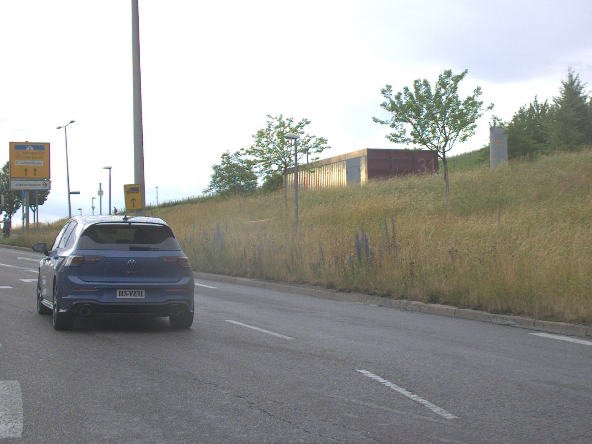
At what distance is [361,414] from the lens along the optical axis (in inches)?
364

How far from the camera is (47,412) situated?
31.2 feet

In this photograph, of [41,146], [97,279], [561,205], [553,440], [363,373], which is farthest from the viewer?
[41,146]

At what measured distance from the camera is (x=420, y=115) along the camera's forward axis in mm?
43303

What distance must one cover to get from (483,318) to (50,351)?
24.6ft

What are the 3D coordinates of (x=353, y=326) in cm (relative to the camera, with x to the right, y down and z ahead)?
(77, 140, 1718)

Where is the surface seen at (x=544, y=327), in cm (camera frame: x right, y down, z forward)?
(336, 142, 1715)

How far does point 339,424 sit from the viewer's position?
888 centimetres

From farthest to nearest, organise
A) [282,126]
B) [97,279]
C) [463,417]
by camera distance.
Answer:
[282,126], [97,279], [463,417]

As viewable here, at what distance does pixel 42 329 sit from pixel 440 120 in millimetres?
30046

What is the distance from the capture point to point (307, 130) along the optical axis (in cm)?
5620

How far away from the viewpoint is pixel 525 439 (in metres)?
8.37

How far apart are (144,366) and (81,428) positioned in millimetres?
3166

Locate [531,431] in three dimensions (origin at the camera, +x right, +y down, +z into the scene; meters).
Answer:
(1.61, 1.42, 8.65)

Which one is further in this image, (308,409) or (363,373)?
(363,373)

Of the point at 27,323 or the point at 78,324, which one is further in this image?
the point at 27,323

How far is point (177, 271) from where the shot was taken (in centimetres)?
1508

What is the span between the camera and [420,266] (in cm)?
2275

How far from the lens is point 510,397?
405 inches

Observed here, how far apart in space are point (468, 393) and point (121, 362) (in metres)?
3.60

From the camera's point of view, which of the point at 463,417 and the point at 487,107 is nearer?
the point at 463,417

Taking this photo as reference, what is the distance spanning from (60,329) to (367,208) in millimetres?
33127

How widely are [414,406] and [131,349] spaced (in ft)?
15.7
